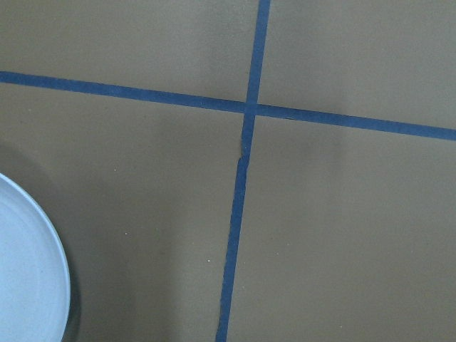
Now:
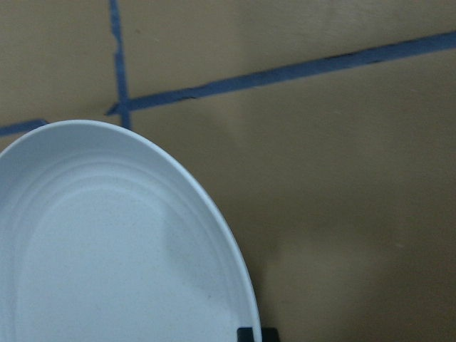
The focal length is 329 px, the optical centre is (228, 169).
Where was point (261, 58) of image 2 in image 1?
out of view
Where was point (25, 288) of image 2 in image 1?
out of view
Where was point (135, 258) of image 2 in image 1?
out of view
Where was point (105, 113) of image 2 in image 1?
out of view
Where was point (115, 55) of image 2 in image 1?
out of view
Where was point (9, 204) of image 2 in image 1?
out of view
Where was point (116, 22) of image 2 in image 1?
out of view
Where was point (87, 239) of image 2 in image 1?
out of view
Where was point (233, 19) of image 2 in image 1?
out of view
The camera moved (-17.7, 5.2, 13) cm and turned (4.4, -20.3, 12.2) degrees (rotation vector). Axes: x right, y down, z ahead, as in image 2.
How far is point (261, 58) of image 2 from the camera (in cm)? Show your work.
Match in image 1: out of view, so can't triangulate
Depth ≈ 23.4 cm
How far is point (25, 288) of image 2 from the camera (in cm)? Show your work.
Match in image 1: out of view, so can't triangulate
Depth ≈ 22.9 cm
